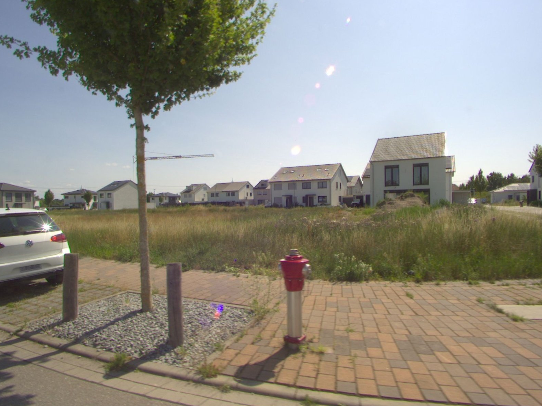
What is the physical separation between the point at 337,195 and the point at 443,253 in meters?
67.1

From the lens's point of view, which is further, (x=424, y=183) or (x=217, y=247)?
(x=424, y=183)

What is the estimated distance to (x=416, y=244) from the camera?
713cm

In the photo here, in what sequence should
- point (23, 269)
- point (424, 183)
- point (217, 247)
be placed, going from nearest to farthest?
1. point (23, 269)
2. point (217, 247)
3. point (424, 183)

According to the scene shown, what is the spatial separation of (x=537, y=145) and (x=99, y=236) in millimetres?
30670

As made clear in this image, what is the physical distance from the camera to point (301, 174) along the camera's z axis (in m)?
74.2

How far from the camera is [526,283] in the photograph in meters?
5.92

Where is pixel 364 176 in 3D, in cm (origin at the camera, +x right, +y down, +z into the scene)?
(1796, -498, 6616)

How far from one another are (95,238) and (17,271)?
17.1 feet

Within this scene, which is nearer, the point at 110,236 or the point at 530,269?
the point at 530,269

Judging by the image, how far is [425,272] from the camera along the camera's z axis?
6191 millimetres

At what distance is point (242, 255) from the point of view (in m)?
7.72

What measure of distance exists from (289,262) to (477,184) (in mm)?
63040

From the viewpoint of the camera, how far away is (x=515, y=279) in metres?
6.19

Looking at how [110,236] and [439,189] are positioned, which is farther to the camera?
[439,189]

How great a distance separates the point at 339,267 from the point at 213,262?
2751 millimetres

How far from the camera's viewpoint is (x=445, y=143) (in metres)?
40.8

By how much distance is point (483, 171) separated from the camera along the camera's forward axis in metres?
59.3

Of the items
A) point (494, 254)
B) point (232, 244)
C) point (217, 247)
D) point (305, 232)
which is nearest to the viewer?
point (494, 254)

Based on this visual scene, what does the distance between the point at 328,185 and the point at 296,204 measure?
7673 millimetres

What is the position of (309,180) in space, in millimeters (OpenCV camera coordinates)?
(7947, -4500, 70739)

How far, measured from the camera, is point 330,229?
1387 cm

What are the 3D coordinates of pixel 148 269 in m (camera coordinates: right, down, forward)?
(-2.75, 1.44, 7.40)
